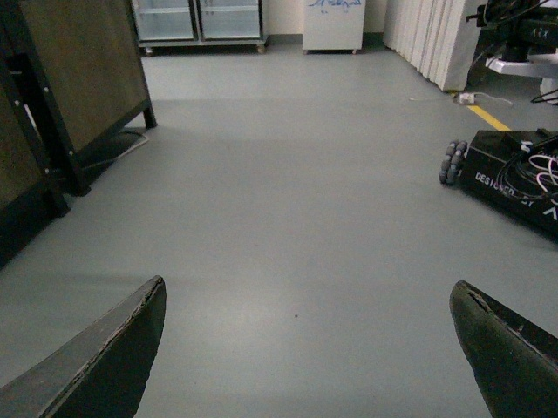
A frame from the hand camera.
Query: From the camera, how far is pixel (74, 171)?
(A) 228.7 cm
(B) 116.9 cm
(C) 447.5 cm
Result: B
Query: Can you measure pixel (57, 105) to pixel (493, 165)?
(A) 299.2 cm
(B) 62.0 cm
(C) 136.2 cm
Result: C
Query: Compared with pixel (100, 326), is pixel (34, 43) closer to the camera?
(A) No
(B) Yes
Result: A
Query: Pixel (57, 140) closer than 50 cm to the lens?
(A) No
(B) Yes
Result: A
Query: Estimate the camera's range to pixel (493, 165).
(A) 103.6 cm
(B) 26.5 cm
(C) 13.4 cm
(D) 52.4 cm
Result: A
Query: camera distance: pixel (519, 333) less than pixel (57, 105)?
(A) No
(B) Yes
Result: B
